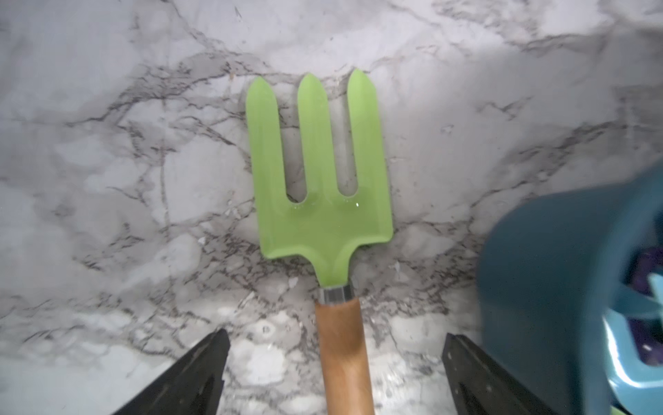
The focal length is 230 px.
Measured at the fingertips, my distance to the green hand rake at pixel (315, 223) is 2.1 inches.
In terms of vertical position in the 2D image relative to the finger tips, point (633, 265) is further up.
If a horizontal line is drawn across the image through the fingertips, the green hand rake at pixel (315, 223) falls above it.
